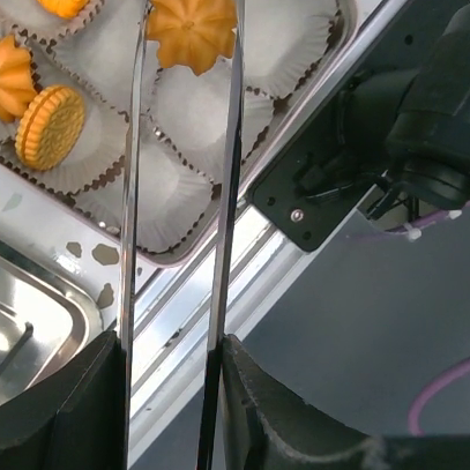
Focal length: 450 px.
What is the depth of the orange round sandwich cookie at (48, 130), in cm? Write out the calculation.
Real size ≈ 4.7 cm
Edges: (27, 166), (73, 88)
Apparent size = √((73 - 27)² + (166 - 88)²) = 91 px
Depth = focal length × real size / apparent size = 450 × 4.7 / 91 = 23.2 cm
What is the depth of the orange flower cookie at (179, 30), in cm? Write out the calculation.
Real size ≈ 3.7 cm
Edges: (147, 30), (232, 30)
Apparent size = 232 - 147 = 85 px
Depth = focal length × real size / apparent size = 450 × 3.7 / 85 = 19.6 cm
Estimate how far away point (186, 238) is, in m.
0.286
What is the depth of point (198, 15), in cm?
18.3
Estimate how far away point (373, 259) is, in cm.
35.9
